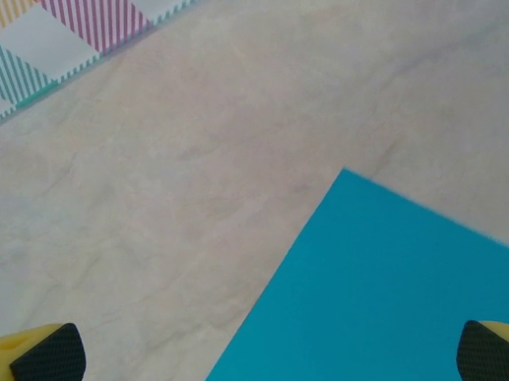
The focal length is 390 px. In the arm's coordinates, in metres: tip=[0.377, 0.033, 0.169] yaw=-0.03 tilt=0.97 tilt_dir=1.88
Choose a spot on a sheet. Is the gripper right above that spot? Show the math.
Sheet: pixel (397, 313)
Spot straight below the gripper: (388, 359)
Gap right in the image ~ 0.008 m
Gap up in the image ~ 0.025 m
Image right, in the arm's axes = (cos(yaw), sin(yaw)) = (cos(-0.03), sin(-0.03)) = (1.000, -0.030)
Image up, in the arm's axes = (-sin(yaw), cos(yaw)) = (0.030, 1.000)
Move = gap right * image right + gap up * image up = 0.008 * (1.000, -0.030) + 0.025 * (0.030, 1.000) = (0.009, 0.025) m
New position = tip + move = (0.377, 0.033) + (0.009, 0.025) = (0.386, 0.058) m
Distance to move = sqrt(0.009**2 + 0.025**2) = 0.027 m
Lined up (within 0.02 m)? 0.027 >= 0.02, so no
